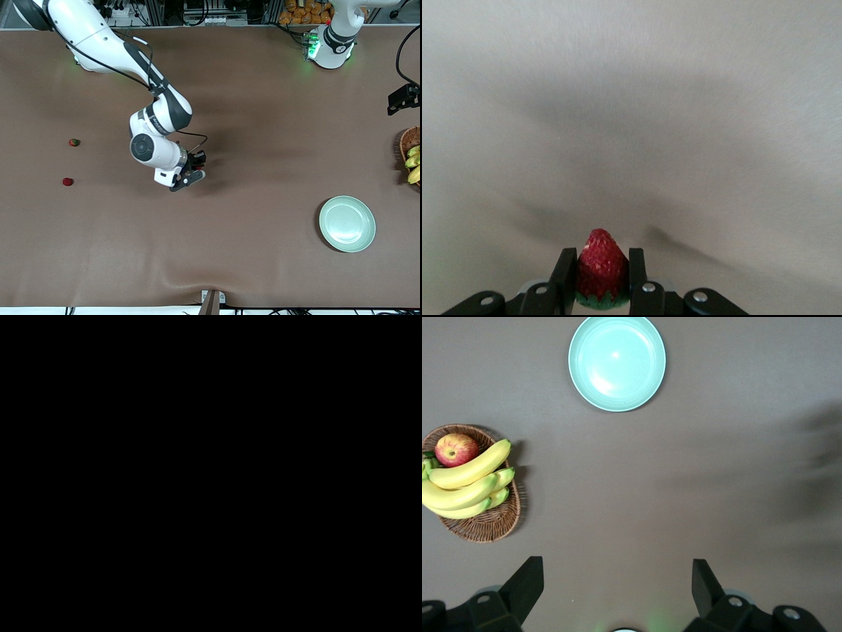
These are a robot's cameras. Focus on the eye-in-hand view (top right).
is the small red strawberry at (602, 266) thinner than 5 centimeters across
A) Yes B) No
A

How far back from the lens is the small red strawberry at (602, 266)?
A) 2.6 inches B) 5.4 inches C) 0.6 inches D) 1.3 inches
B

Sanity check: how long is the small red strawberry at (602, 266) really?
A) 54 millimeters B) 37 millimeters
B

